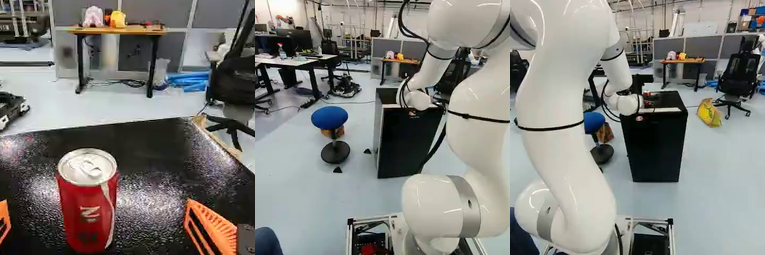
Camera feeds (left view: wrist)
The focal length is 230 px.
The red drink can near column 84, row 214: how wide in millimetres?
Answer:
Best guess: 53 mm.
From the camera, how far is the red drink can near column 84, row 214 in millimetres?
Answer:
It's 203 mm away.
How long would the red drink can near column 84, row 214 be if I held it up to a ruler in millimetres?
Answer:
Probably 110 mm.
